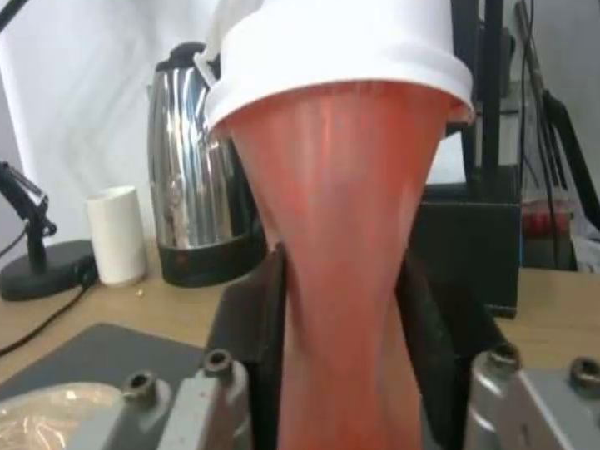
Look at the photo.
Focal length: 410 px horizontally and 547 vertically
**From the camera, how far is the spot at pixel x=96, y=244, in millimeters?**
Approximately 568 mm.

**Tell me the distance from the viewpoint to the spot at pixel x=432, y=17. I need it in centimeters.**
Approximately 10.2 cm.

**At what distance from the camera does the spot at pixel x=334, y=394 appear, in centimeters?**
Approximately 11.7 cm.

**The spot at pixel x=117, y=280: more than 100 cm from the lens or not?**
No.

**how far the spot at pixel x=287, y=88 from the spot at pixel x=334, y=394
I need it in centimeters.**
Approximately 6.6 cm.

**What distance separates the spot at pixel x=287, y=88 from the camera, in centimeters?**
Approximately 9.8 cm.

